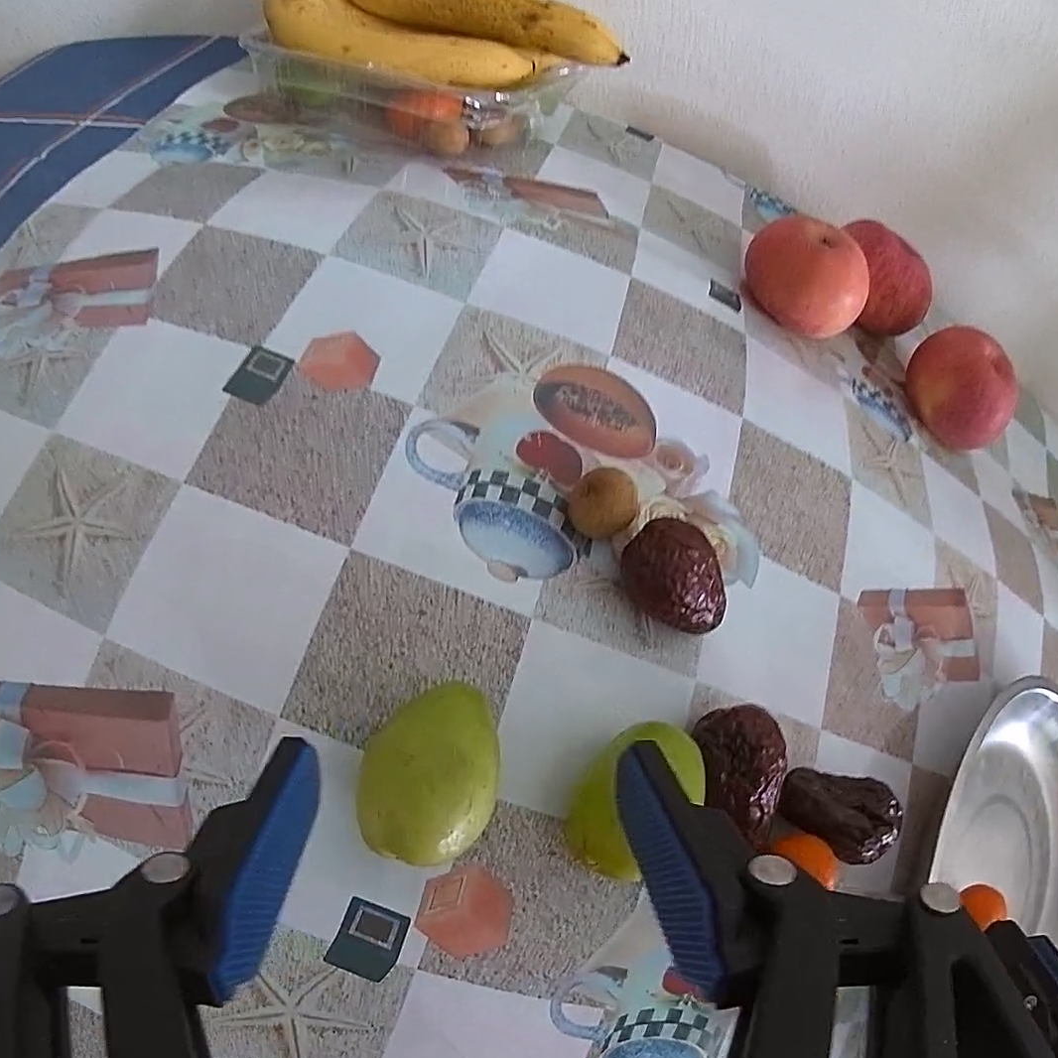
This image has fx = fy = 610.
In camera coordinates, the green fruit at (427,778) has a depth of 15 centimetres.
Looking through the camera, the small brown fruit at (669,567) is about 19 centimetres away.
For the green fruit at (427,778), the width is 4 centimetres.
